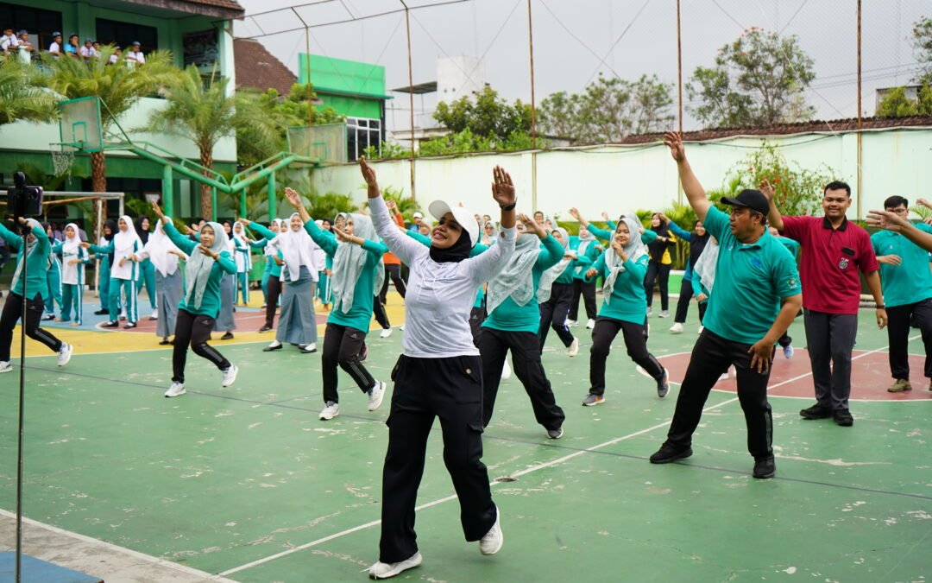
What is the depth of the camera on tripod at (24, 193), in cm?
509.8
